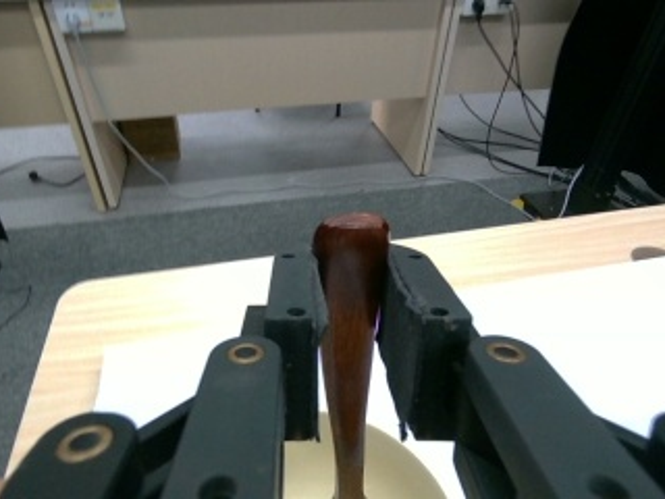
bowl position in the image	(x=406, y=473)
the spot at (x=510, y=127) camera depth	2.2 metres
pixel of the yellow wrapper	no yellow wrapper in this image
